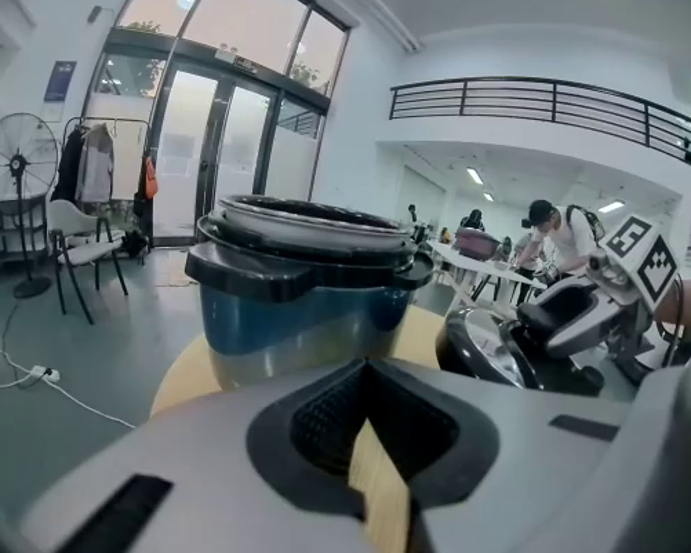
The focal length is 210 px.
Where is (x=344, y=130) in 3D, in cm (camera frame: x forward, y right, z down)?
(322.6, -6.8, -262.9)

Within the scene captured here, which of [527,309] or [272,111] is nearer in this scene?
[527,309]

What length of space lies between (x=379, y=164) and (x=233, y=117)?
3023 mm

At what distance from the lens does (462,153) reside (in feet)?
10.845

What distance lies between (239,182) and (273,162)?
0.649 metres

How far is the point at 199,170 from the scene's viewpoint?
7.616 feet

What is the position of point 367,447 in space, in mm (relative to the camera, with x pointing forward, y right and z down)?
(190, 20, 184)

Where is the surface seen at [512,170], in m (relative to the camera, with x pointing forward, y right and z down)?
(3.157, 3.417, -2.147)

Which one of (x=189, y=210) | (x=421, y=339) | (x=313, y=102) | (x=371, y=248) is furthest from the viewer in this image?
(x=313, y=102)

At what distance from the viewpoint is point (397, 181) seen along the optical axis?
4753 millimetres

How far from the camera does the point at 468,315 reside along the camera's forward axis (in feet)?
0.819

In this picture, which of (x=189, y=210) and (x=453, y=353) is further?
(x=189, y=210)

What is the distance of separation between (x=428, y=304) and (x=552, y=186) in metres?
4.090

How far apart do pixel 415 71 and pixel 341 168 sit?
279.5 cm

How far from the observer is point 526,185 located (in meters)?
3.695

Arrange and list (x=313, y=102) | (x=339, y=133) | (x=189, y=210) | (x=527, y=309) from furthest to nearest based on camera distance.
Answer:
(x=339, y=133)
(x=313, y=102)
(x=189, y=210)
(x=527, y=309)

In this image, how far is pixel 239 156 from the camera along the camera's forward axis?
2585 millimetres

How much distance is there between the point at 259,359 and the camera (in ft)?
0.553

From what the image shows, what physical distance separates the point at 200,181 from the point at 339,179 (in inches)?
91.93

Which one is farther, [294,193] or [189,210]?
[294,193]

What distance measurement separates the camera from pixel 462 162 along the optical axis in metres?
3.955

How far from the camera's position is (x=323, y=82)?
278.8cm

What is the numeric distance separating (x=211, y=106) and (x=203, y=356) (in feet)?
10.936
